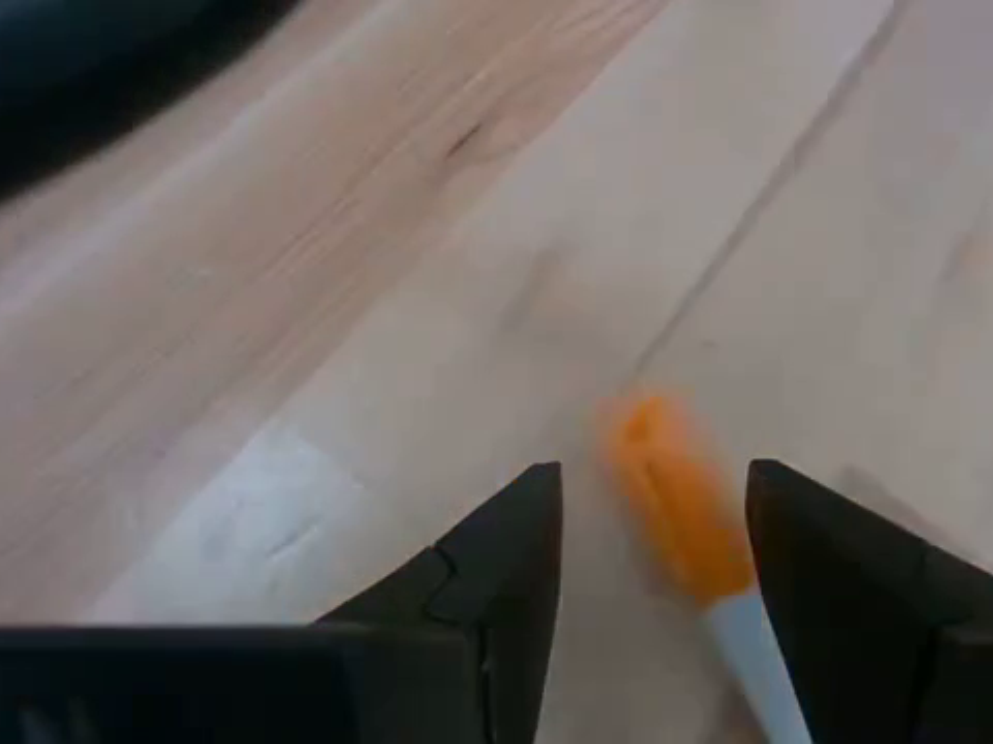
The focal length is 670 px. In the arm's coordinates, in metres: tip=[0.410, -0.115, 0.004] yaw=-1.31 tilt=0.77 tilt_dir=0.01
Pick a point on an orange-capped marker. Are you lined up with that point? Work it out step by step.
Orange-capped marker: at (683, 507)
Going straight down, the gripper lands at: (646, 505)
Error right in the picture ≈ 0.006 m
Error up in the picture ≈ 0.000 m
Picture right, in the arm's axes = (cos(yaw), sin(yaw)) = (cos(-1.31), sin(-1.31)) = (0.258, -0.966)
Picture up, in the arm's axes = (-sin(yaw), cos(yaw)) = (0.966, 0.258)
Move = error right · picture right + error up · picture up = 0.006 · (0.258, -0.966) + 0.000 · (0.966, 0.258) = (0.002, -0.006) m
New position = tip + move = (0.410, -0.115) + (0.002, -0.006) = (0.412, -0.121) m
Length of the move = √(0.002² + (-0.006)²) = 0.006 m
Lined up (within 0.02 m)? 0.006 < 0.02, so yes
